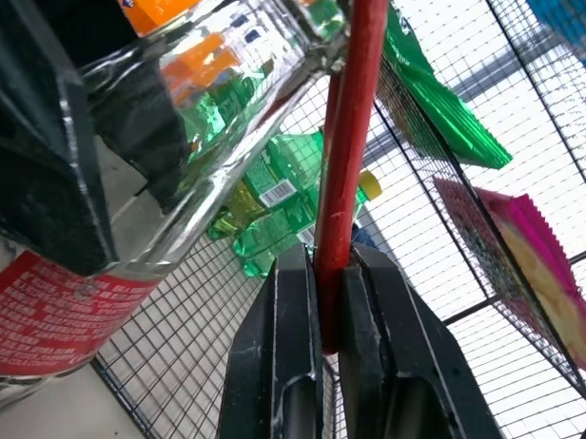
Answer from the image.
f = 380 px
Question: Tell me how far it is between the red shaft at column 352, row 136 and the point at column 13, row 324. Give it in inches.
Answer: My estimate is 3.6 inches.

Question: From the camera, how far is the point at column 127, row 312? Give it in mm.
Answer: About 102 millimeters.

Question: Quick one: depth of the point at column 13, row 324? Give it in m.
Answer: Somewhere near 0.089 meters.

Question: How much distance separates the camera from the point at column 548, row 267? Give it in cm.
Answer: 22.0 centimeters, roughly.

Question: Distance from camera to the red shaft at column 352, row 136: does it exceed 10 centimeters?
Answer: no

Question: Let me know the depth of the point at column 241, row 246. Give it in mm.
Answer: It's about 396 millimeters away.

